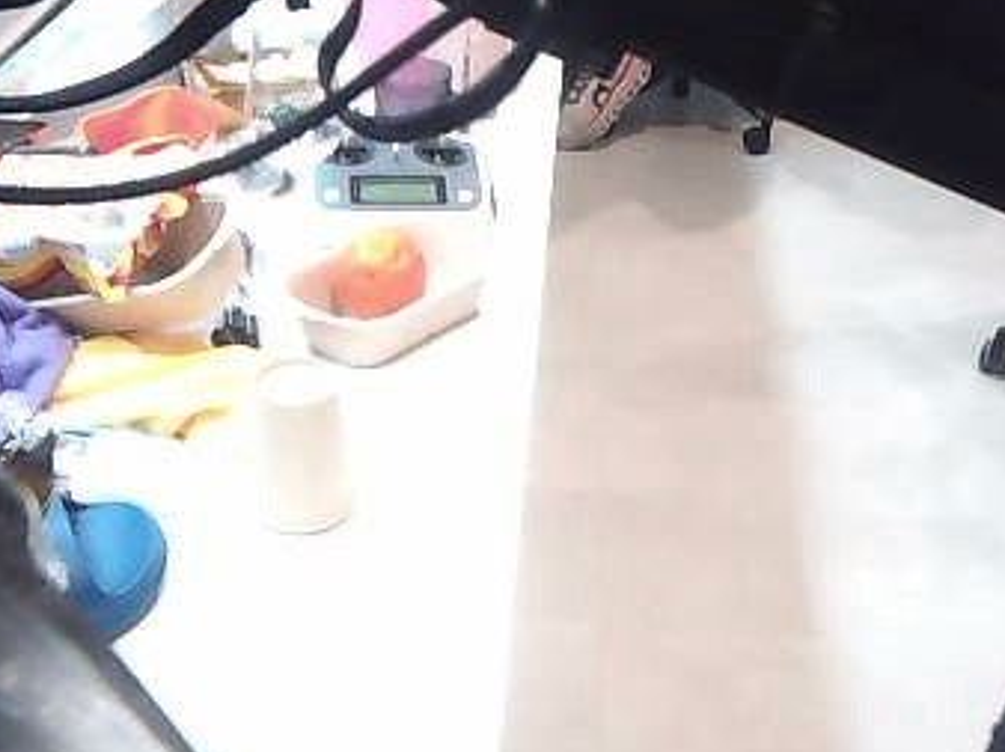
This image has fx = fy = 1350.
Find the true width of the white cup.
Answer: 5.6 centimetres.
